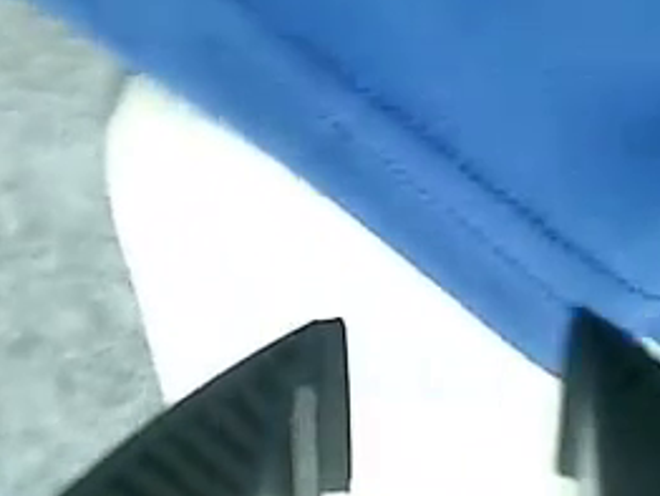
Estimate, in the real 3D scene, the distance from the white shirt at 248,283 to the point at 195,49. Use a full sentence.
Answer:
The point at 195,49 lies at a distance from the white shirt at 248,283 of about 1.8 in.
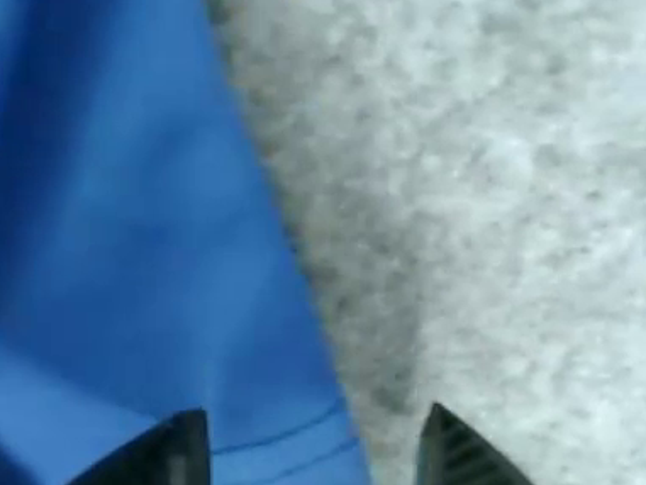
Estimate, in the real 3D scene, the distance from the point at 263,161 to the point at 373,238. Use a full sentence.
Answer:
The point at 373,238 lies at a distance from the point at 263,161 of about 0.8 in.
